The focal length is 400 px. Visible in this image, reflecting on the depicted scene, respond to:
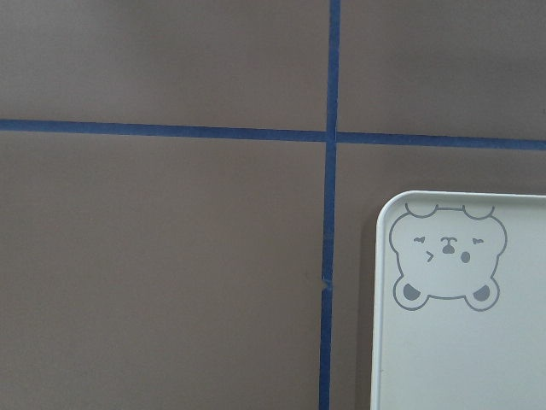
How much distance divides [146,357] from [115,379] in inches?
1.32

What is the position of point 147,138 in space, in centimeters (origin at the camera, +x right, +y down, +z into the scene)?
(-11.4, -6.2, 36.0)

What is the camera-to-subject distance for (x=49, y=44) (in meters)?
0.355

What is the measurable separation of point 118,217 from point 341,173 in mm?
207

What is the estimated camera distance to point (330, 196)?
0.368 meters

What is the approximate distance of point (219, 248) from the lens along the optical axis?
362mm

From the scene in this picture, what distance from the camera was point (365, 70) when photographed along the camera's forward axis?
14.55 inches

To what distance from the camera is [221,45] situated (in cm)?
36.3

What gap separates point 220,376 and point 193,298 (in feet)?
0.246

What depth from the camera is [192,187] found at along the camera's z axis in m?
0.361

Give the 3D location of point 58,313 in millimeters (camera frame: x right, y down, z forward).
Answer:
(-192, 95, 354)

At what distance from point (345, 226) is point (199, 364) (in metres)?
0.183

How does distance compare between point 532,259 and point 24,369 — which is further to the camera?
point 532,259

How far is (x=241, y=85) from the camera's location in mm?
364

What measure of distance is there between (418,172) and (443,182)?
0.026 metres

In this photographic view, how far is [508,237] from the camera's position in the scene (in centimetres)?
37.4

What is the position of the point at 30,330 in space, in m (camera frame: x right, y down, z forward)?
(-0.217, 0.110, 0.353)

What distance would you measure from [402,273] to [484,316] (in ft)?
0.291

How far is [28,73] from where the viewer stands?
354mm
